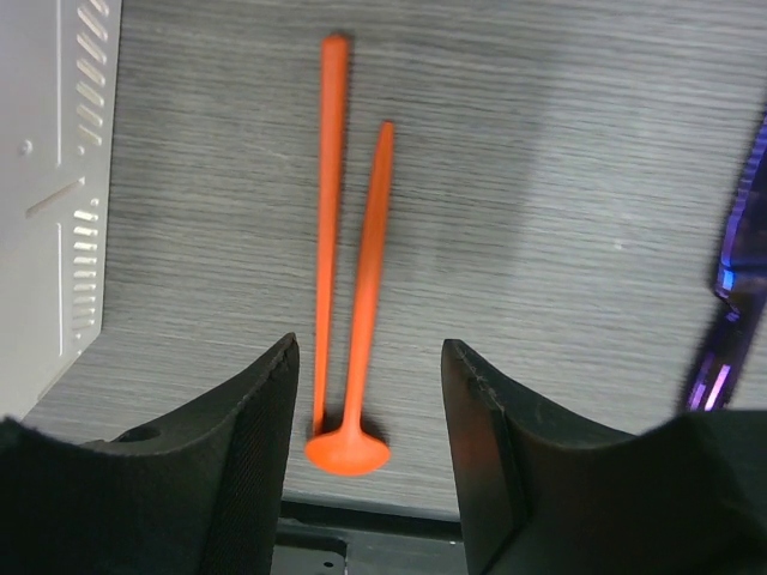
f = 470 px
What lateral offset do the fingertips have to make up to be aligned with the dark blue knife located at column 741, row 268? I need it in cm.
right: 12.4 cm
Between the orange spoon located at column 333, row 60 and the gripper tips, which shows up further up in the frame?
the orange spoon located at column 333, row 60
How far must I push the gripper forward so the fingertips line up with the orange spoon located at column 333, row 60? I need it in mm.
~51 mm
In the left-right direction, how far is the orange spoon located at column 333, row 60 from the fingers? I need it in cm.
left: 1.0 cm
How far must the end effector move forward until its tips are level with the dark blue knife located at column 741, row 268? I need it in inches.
~0.9 in
